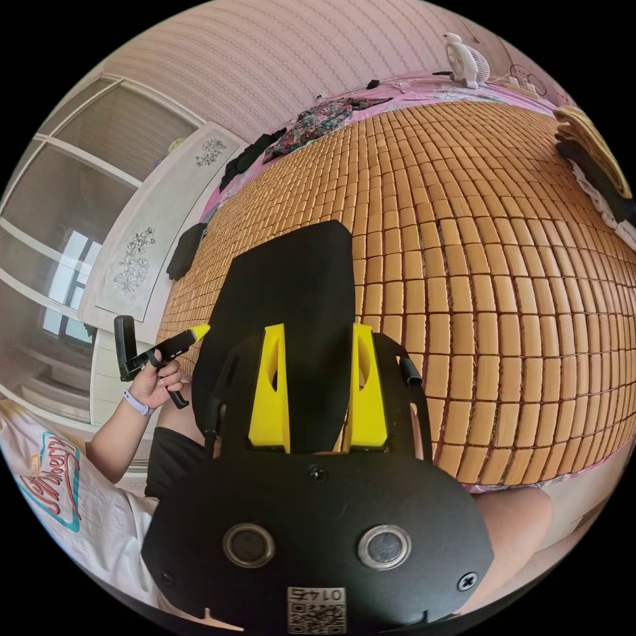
Tell me how far into the scene the point at (253, 224) sits, measured from the camera. Give it in m. A rough figure will do.
Answer: about 0.48 m
I want to know how far the point at (457, 239) is from the camera. Give it in m. A rough figure will do.
Answer: about 0.17 m
I want to know how far the point at (174, 319) is from the camera. Give it in m. A rough figure will do.
Answer: about 0.67 m
how far away is the point at (396, 450) from the point at (465, 280)
Give it in m. A rough figure will do.
Answer: about 0.18 m
How far is the point at (174, 319) away from the point at (199, 184) in m? A rough figure will do.
Answer: about 1.05 m
